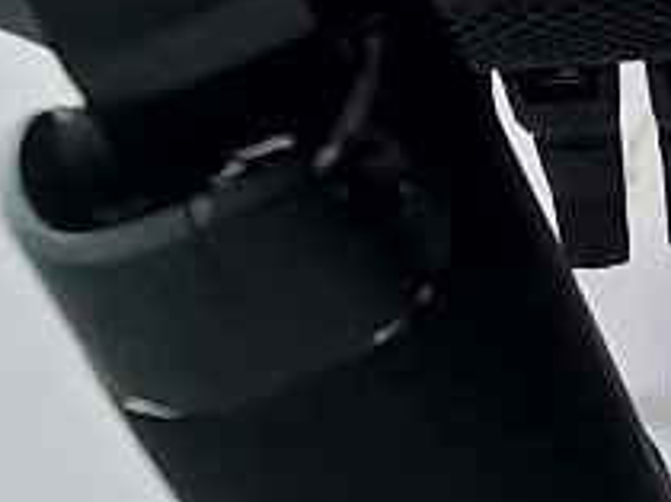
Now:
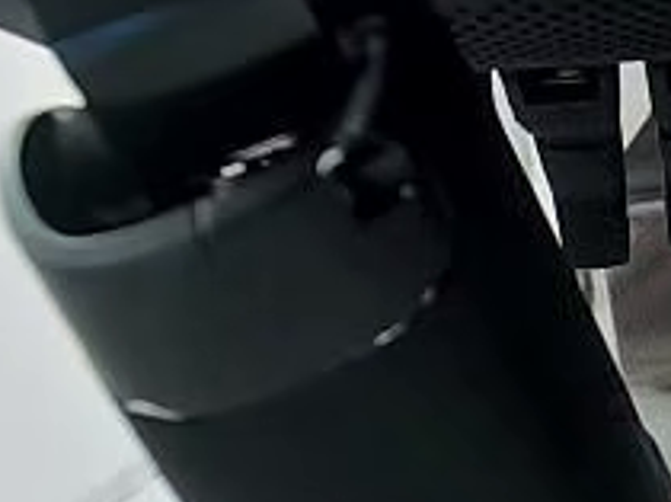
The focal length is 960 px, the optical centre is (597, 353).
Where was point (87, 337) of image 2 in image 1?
on the gripper
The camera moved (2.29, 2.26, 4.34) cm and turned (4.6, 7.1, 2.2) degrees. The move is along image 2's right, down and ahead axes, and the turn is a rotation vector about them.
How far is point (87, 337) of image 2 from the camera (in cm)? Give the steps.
Same point in image 1: it moves with the camera, so can't triangulate
Depth by eye ≈ 5.7 cm
